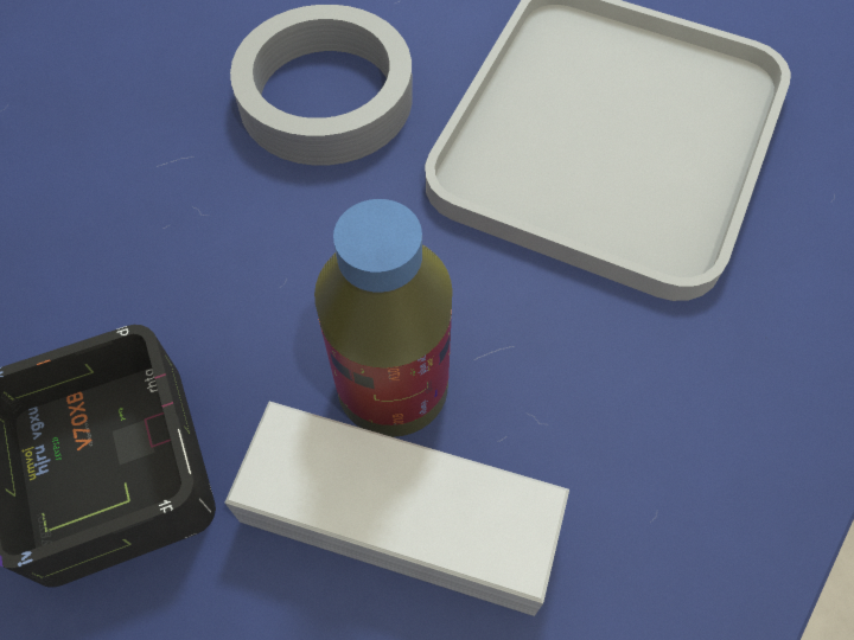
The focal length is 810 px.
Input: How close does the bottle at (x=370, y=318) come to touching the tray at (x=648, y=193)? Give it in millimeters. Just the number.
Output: 72
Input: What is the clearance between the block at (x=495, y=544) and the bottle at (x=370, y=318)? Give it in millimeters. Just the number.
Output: 9
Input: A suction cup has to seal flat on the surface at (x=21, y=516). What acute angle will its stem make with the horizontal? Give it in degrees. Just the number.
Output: 0
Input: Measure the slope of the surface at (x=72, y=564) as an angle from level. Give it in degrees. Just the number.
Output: 90
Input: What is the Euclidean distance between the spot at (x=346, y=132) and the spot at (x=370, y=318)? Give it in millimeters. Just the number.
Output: 173
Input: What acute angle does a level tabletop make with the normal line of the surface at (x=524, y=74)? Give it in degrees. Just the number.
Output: 90
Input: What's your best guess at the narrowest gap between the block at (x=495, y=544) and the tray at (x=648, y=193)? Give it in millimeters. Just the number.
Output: 122
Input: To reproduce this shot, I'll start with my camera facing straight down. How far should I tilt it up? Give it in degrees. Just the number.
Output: 29
